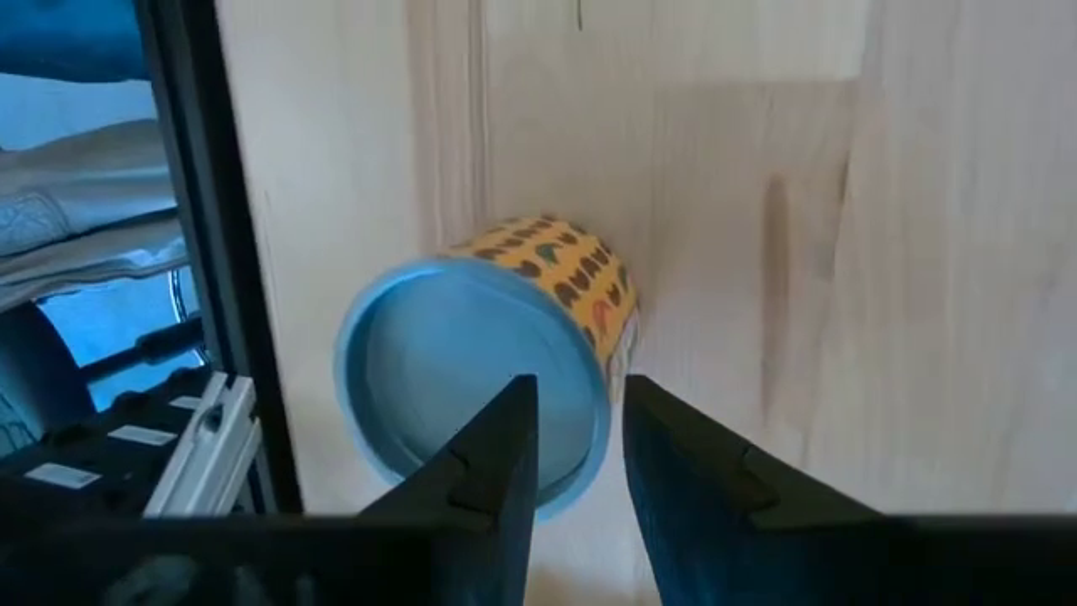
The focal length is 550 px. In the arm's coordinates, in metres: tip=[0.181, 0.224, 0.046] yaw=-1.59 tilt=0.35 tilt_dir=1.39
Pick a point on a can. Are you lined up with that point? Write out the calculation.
Can: pixel (492, 312)
Where the gripper would land: (595, 386)
Gap right in the picture ≈ -0.024 m
Gap up in the picture ≈ 0.013 m
Picture right, in the arm's axes = (cos(yaw), sin(yaw)) = (cos(-1.59), sin(-1.59)) = (-0.019, -1.000)
Picture up, in the arm's axes = (-sin(yaw), cos(yaw)) = (1.000, -0.019)
Move = gap right × picture right + gap up × picture up = -0.024 × (-0.019, -1.000) + 0.013 × (1.000, -0.019) = (0.013, 0.024) m
Target = tip + move = (0.181, 0.224) + (0.013, 0.024) = (0.194, 0.248) m
Distance to move = √(0.013² + 0.024²) = 0.027 m
Lined up (within 0.02 m)? 0.027 ≥ 0.02, so no
